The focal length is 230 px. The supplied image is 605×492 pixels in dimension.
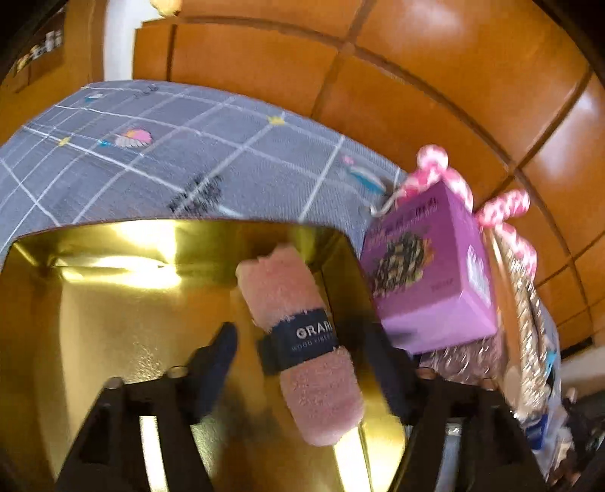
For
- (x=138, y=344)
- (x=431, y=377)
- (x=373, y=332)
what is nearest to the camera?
(x=431, y=377)

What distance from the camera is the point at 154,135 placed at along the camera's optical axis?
0.227 meters

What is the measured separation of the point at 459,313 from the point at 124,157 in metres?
0.346

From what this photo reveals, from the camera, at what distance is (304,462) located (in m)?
0.113

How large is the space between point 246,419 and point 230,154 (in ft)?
0.845

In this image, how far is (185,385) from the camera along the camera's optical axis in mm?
67

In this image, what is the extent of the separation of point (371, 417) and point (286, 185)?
0.223 meters

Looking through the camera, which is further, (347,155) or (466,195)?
(347,155)

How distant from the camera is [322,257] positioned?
17.0 cm

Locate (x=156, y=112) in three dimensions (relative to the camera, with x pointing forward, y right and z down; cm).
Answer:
(25.6, -22.7, -24.0)

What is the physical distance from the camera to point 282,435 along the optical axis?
4.75 inches

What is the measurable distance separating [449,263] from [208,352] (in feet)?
0.411

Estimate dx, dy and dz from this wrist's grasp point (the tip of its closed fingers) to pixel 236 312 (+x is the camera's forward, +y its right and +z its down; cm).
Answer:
(2.5, -4.4, -0.1)

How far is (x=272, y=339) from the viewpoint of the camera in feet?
0.405

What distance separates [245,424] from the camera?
4.69 inches

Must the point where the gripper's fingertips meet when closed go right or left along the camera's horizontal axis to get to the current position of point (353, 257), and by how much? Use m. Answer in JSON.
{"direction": "right", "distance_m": 0.034}

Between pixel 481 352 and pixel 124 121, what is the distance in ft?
1.613

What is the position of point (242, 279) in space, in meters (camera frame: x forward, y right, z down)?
(0.140, -0.036, 0.009)

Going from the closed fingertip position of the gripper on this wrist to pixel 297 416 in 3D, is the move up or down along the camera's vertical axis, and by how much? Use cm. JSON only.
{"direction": "down", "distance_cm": 4.7}

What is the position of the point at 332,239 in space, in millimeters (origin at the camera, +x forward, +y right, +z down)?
(157, 22, -17)

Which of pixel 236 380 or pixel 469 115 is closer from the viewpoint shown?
pixel 236 380

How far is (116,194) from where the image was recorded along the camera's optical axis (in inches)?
6.75

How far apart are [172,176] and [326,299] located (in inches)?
7.57

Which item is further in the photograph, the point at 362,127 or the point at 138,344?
the point at 362,127

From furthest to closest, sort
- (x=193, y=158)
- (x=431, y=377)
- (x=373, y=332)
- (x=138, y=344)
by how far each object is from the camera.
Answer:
(x=193, y=158), (x=138, y=344), (x=373, y=332), (x=431, y=377)

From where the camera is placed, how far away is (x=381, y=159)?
0.338m

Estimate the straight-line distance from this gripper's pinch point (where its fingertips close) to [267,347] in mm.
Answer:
36
